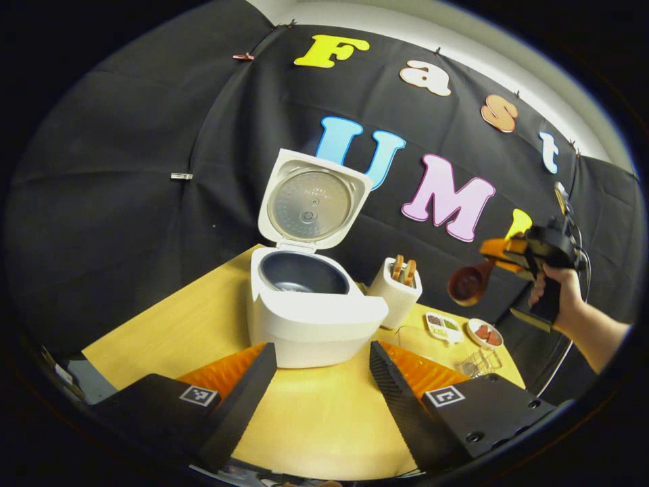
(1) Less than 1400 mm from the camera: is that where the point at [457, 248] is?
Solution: yes
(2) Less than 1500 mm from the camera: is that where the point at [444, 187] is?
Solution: yes
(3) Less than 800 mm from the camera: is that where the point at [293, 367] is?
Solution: yes
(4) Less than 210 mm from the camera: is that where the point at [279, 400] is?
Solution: no
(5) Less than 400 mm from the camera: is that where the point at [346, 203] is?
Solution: no
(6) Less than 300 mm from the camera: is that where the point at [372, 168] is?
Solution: no
